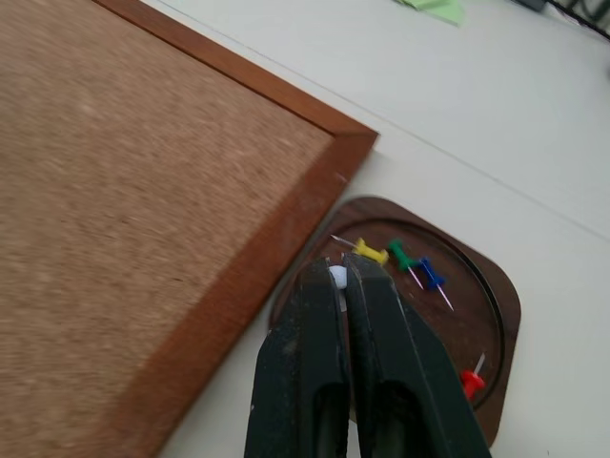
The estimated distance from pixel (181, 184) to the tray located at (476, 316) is 13.1 cm.
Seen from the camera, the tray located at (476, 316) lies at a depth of 15.2 cm.
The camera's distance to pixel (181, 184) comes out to 15.3 cm.
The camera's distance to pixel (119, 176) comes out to 14.8 cm.
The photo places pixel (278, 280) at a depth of 14.0 cm.
